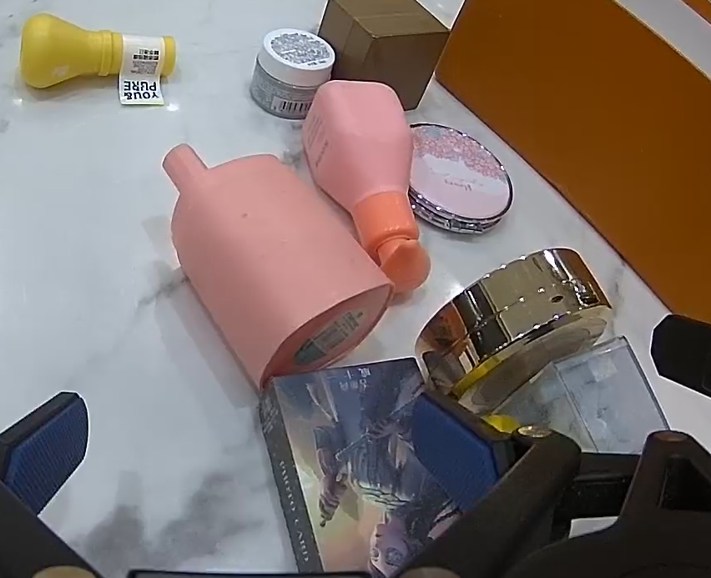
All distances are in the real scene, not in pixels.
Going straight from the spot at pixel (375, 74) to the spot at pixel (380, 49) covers 1.7 cm.
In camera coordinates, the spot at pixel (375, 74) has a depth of 31.6 cm.
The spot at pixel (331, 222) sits 21.7 cm from the camera.
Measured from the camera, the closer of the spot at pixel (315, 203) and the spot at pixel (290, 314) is the spot at pixel (290, 314).
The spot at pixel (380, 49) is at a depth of 30.1 cm.
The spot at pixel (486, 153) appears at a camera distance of 33.5 cm.
